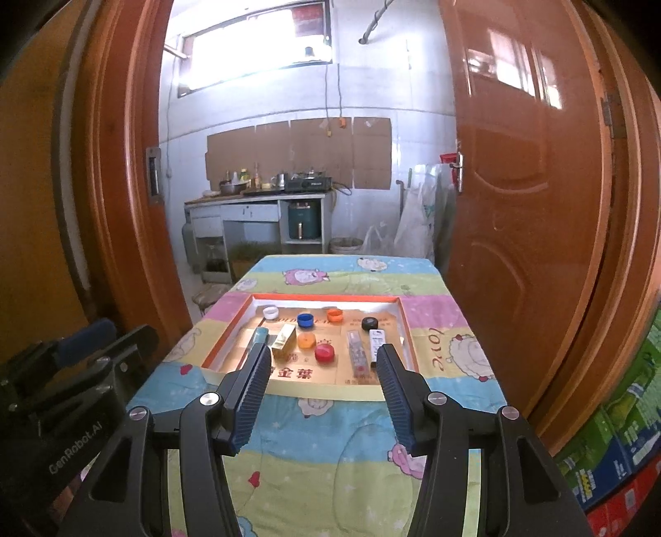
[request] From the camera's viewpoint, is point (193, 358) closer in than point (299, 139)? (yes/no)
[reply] yes
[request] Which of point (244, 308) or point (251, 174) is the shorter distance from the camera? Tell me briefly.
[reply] Point (244, 308) is in front.
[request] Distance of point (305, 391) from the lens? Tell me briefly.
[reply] It's about 30.3 cm away.
